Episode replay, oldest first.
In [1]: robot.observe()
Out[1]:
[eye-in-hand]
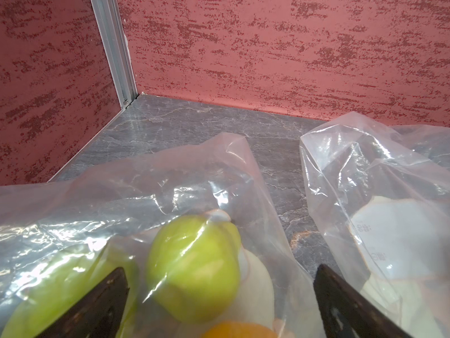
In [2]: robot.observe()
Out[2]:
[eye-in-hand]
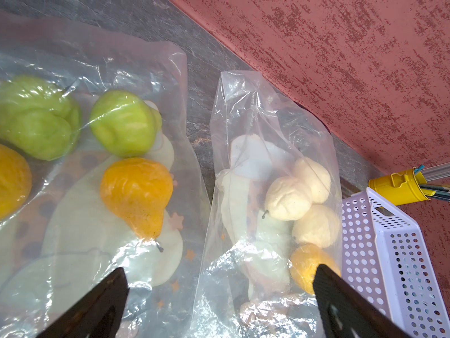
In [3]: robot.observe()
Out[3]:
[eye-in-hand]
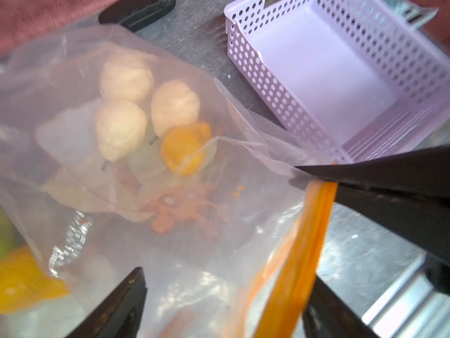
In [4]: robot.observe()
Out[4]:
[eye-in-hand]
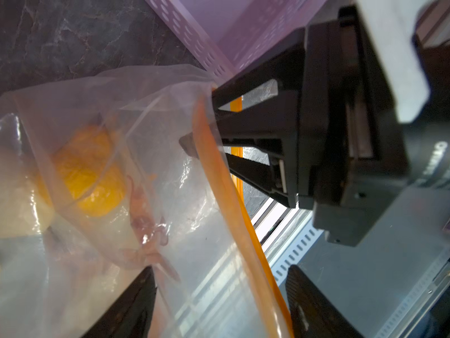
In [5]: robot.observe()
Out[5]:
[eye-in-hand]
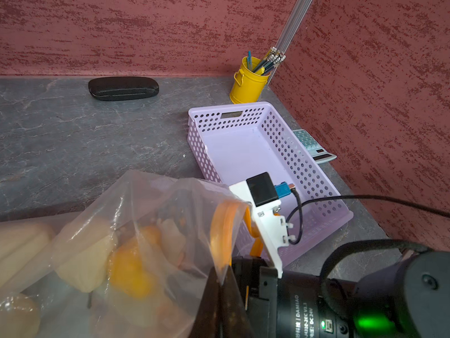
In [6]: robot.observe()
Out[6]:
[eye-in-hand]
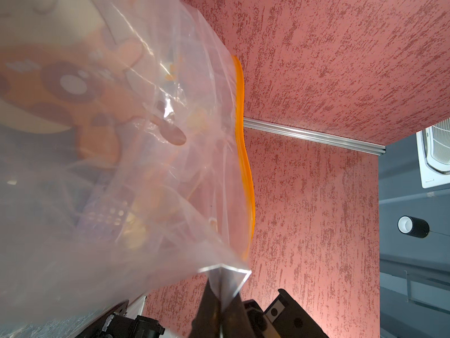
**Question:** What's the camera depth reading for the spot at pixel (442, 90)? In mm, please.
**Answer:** 570

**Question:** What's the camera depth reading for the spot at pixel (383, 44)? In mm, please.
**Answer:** 484

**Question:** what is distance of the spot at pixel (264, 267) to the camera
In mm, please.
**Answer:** 806

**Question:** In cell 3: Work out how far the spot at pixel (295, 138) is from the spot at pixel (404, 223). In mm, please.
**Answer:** 268

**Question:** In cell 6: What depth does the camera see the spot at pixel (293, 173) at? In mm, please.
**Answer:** 913

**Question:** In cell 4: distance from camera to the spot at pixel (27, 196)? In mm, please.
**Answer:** 195

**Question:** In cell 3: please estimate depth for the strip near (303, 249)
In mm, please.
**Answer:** 84

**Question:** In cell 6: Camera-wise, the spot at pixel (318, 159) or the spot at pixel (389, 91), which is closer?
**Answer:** spot at pixel (389, 91)

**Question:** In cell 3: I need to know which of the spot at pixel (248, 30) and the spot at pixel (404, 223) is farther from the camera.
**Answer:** spot at pixel (248, 30)

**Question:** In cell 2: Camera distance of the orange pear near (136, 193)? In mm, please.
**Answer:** 190

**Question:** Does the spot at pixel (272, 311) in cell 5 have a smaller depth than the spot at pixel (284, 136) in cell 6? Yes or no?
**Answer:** Yes

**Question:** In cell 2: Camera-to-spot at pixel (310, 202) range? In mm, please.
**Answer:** 295

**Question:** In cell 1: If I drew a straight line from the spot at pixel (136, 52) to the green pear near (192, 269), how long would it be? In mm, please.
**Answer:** 444

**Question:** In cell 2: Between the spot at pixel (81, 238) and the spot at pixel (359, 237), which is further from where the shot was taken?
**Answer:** spot at pixel (359, 237)

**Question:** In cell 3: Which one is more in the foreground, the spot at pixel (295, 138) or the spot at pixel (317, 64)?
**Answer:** spot at pixel (295, 138)

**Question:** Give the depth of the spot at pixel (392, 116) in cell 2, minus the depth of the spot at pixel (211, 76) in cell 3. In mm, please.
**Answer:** 194

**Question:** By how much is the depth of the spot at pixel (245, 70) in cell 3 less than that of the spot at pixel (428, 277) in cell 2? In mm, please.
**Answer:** 105

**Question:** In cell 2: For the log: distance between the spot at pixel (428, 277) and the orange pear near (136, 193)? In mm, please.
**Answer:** 674

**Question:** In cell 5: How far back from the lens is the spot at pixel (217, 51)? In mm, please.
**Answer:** 635

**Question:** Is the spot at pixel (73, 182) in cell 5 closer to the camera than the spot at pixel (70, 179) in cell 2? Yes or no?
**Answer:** No

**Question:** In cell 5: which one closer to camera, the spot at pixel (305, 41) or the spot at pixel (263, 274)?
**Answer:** spot at pixel (263, 274)

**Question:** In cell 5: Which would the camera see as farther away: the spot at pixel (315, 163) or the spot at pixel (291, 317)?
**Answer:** spot at pixel (315, 163)

